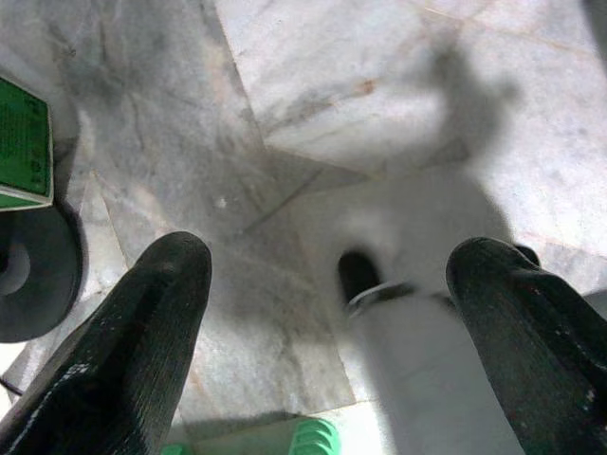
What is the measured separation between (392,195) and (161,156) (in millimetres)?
400

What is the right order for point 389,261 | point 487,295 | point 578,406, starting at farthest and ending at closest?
point 389,261 → point 487,295 → point 578,406

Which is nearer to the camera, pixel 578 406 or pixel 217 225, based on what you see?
pixel 578 406

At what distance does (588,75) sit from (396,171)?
33.0 centimetres

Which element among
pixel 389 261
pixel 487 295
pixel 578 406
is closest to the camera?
pixel 578 406

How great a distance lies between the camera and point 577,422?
61mm

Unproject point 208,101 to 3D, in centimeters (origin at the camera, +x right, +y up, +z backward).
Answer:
(-17.0, 21.1, -65.6)

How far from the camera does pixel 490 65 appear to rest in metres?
0.616

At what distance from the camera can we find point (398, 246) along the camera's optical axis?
2.077 ft

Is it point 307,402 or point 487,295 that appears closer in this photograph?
point 487,295

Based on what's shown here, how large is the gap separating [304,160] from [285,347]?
318 mm

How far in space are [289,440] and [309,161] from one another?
47.8 cm

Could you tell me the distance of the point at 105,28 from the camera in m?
0.676

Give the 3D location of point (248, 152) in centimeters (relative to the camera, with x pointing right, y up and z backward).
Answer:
(-10.2, 12.6, -65.8)

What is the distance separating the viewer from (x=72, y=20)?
684 mm

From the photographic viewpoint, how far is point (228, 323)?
666 mm

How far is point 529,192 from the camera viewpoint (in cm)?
62.0

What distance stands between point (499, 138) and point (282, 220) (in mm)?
377

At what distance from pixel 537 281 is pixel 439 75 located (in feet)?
2.065

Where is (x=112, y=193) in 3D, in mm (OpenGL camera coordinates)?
(-346, 56, -680)

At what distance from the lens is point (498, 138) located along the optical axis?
0.621m

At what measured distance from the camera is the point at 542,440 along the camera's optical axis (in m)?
0.071
